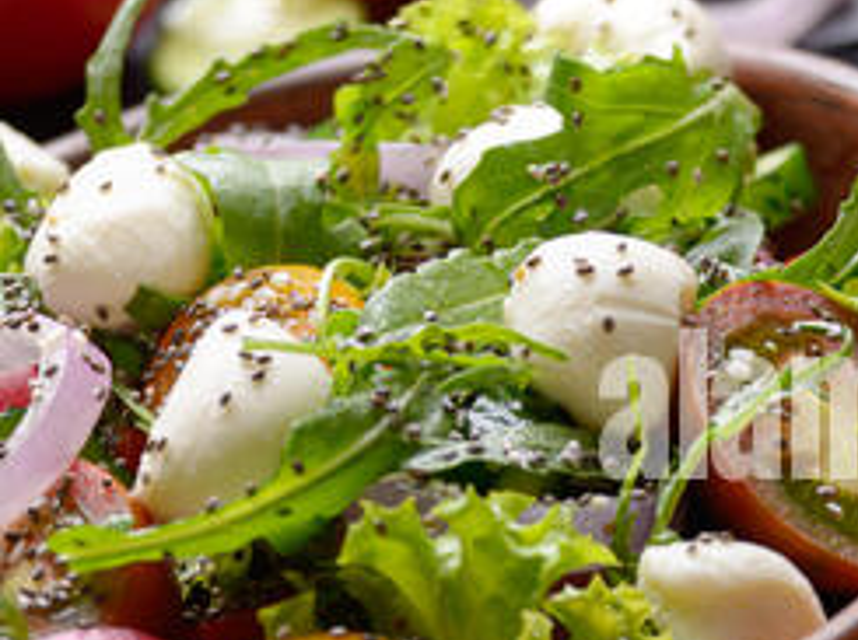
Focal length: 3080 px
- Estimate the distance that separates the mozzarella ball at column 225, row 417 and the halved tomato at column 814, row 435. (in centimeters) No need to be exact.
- 7 centimeters
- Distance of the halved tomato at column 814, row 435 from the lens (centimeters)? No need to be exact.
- 37 centimeters
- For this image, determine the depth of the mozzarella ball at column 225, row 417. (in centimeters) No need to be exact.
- 36 centimeters
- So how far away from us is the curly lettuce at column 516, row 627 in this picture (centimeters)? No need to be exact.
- 35 centimeters
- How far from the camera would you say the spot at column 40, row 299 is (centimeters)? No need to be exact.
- 40 centimeters
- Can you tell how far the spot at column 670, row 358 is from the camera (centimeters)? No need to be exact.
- 38 centimeters
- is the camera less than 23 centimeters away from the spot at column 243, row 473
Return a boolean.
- false
